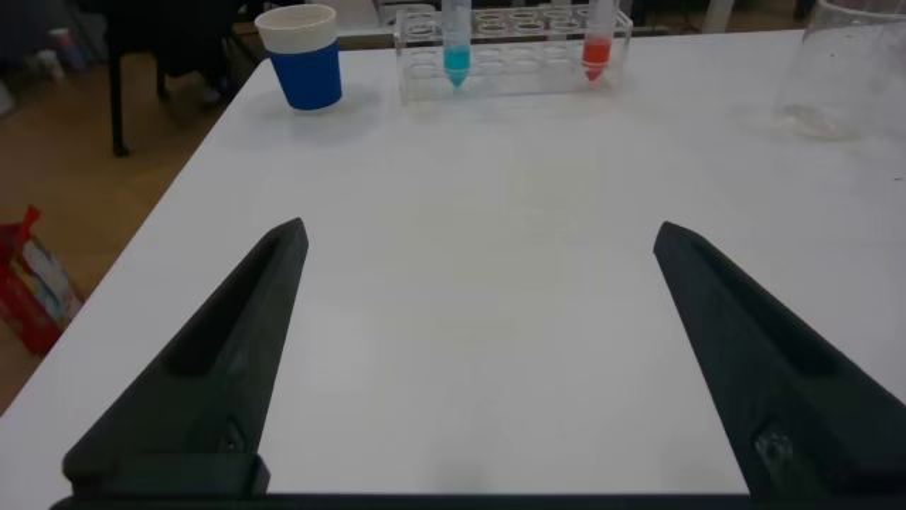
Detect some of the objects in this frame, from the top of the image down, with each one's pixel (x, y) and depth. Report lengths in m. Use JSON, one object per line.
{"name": "tube with red liquid", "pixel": [598, 21], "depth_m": 0.451}
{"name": "blue and white paper cup", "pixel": [300, 41], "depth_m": 0.424}
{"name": "clear plastic tube rack", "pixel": [528, 50], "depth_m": 0.555}
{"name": "clear glass beaker", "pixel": [850, 55], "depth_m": 0.366}
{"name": "tube with blue liquid", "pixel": [453, 71], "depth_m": 0.476}
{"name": "red bag", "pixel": [38, 299], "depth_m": 1.042}

